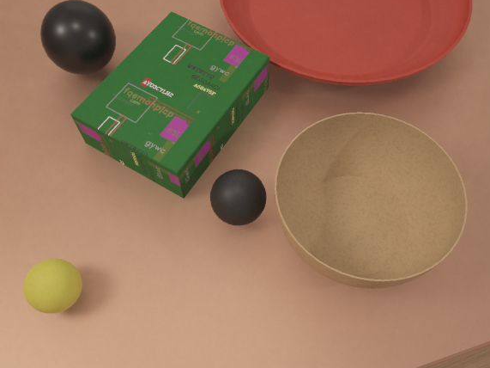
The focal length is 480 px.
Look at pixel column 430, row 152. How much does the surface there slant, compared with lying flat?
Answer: 85°
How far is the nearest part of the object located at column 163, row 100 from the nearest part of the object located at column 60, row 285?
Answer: 9.6 centimeters
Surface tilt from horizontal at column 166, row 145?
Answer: 0°
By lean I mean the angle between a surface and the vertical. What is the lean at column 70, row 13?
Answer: 80°
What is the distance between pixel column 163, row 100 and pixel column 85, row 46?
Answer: 9.3 centimeters
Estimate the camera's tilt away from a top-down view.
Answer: 29°
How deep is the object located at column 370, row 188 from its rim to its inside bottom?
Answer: 5.8 centimeters
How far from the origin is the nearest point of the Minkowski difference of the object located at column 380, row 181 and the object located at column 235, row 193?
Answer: 1.0 centimeters
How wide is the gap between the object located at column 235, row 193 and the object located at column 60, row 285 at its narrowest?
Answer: 11.1 centimeters
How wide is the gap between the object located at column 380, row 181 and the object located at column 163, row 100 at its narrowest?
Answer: 6.6 centimeters
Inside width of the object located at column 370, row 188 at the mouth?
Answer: 13.6 centimeters
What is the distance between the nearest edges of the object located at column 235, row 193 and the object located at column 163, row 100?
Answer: 2.3 centimeters
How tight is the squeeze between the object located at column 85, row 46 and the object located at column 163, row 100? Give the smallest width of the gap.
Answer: 2.7 centimeters
